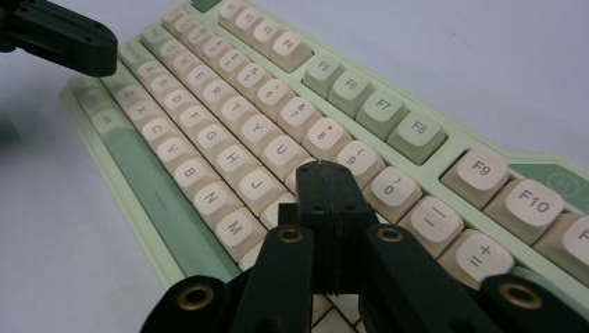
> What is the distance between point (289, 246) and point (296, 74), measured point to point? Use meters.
About 0.12 m.
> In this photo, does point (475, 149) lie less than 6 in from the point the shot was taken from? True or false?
True.
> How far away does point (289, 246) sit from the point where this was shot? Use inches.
About 3 in.
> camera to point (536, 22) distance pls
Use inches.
About 8 in.
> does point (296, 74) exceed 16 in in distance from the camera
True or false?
False.
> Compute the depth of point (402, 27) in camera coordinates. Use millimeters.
About 216 mm.
